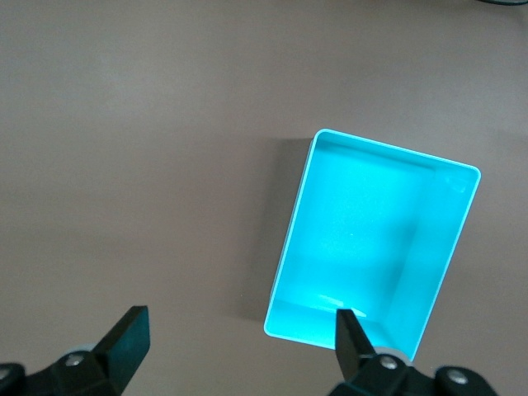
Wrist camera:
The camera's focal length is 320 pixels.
Q1. The turquoise bin at 380,210 sits on which side of the fingers, left or right?
A1. Right

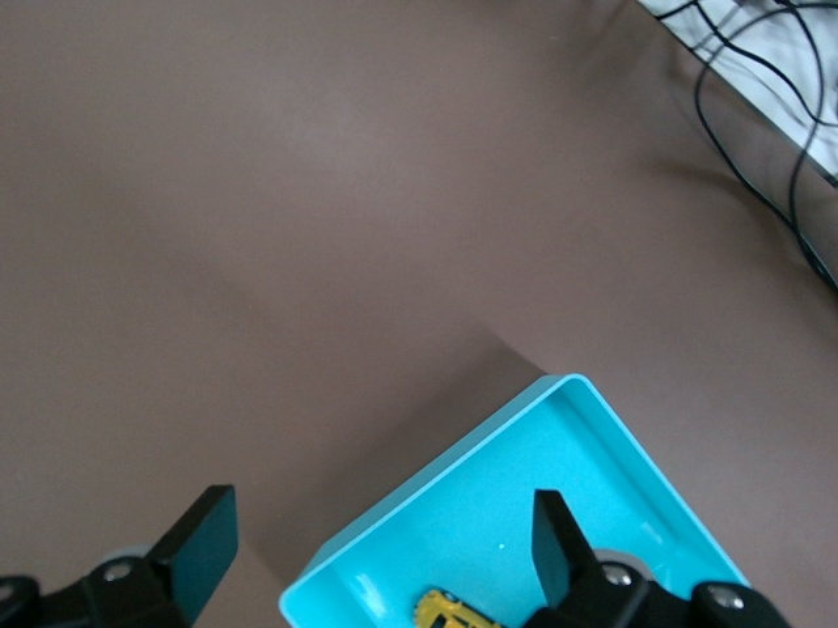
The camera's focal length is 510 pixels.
Q2. The yellow car at 440,609 sits on which side of the fingers, left or right?
A2. Right

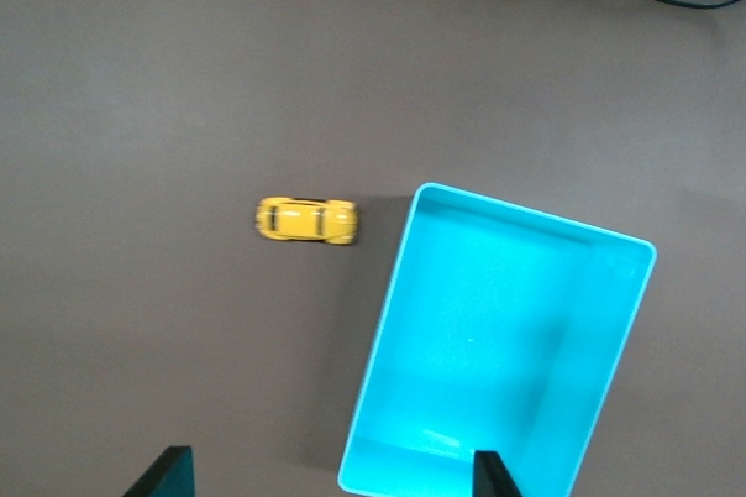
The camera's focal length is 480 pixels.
Q3. The yellow car at 284,219 sits on which side of the fingers, left or right?
A3. Left

